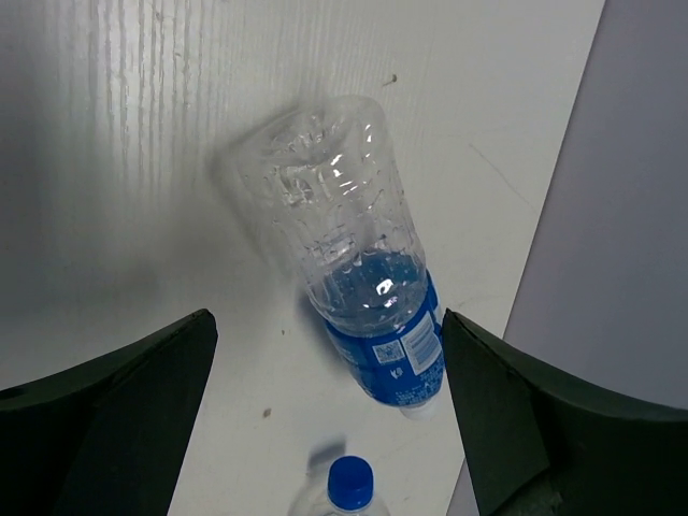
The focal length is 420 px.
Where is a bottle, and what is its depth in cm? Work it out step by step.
Position in the image: (318, 167)
Edge pixels: (302, 109), (388, 405)
Apparent size = √((388 - 302)² + (405 - 109)²) = 308 px
Physical size ≈ 16.5 cm
Distance = focal length × physical size / apparent size = 420 × 16.5 / 308 = 22.5 cm
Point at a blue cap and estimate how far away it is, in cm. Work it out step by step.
Position in the image: (349, 483)
Edge pixels: (328, 483), (373, 483)
Apparent size = 373 - 328 = 45 px
Physical size ≈ 3.0 cm
Distance = focal length × physical size / apparent size = 420 × 3.0 / 45 = 28.0 cm
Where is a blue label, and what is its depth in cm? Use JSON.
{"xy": [398, 366], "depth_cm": 21.4}
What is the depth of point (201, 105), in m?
0.176
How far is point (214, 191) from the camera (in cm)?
19.2
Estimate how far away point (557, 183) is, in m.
0.321
